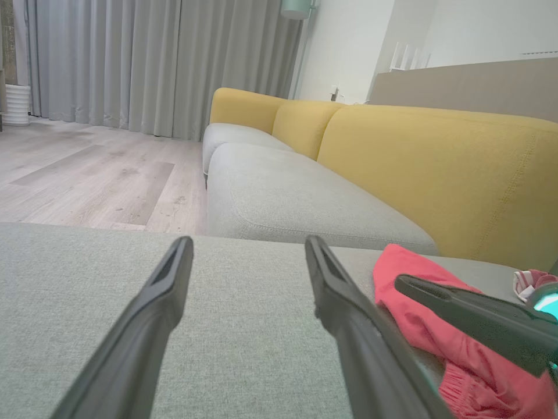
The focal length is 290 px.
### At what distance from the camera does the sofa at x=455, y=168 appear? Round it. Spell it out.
Eighty-two centimetres

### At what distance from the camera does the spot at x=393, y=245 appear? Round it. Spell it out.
Forty-four centimetres

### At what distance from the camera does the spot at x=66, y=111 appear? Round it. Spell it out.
Two hundred ninety-one centimetres

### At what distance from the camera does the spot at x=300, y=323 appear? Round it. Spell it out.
Twenty-seven centimetres

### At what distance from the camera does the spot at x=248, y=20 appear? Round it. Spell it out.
Three hundred ten centimetres

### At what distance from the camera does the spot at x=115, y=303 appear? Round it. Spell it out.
Twenty-four centimetres

